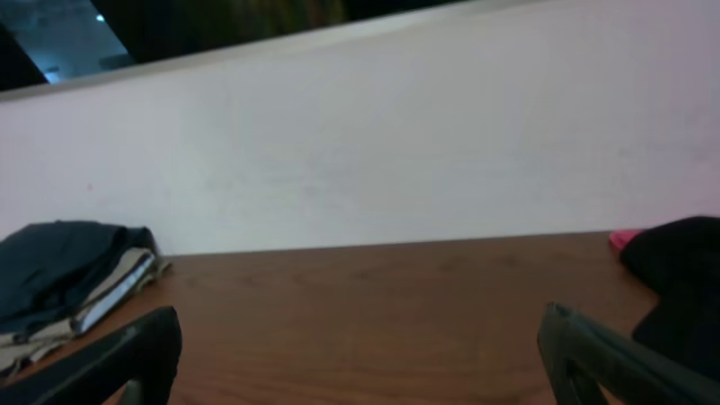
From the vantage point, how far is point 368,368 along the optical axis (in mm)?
393

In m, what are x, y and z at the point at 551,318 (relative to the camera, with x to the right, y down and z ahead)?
(0.047, 0.028, 0.087)

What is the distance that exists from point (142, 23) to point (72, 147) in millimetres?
278

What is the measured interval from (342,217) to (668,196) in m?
0.509

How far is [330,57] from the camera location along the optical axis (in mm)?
557

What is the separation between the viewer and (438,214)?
61.3 centimetres

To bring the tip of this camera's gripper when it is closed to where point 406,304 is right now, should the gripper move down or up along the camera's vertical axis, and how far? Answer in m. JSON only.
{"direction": "down", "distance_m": 0.102}

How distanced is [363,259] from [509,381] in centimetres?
31.0

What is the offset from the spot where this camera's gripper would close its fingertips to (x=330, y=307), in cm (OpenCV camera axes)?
(-3.7, 11.3, 41.2)

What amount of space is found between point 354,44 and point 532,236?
16.44 inches

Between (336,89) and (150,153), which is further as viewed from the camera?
(150,153)

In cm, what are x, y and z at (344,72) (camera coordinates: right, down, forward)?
(-1.8, -19.7, 56.0)

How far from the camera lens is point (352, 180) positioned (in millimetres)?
620

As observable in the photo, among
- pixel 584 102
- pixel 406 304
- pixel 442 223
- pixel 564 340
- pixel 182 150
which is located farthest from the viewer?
pixel 182 150

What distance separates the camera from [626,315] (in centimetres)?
40.6

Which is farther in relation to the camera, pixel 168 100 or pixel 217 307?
pixel 168 100

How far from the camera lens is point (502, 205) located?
23.24 inches

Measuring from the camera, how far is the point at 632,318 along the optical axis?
39.9cm

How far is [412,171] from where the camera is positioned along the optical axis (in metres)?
0.595

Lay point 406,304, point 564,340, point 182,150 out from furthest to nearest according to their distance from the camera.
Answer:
point 182,150
point 406,304
point 564,340

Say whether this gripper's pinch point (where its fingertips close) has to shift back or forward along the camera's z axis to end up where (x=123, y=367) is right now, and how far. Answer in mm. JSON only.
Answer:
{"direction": "back", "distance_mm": 17}

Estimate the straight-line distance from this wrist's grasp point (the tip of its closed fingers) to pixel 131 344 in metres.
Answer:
0.052

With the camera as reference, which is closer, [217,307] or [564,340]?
[564,340]

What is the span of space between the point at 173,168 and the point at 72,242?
219 millimetres

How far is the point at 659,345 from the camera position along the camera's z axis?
35.2 cm

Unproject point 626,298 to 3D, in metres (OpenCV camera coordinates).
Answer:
(0.321, 0.116, 0.431)

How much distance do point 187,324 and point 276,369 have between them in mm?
186
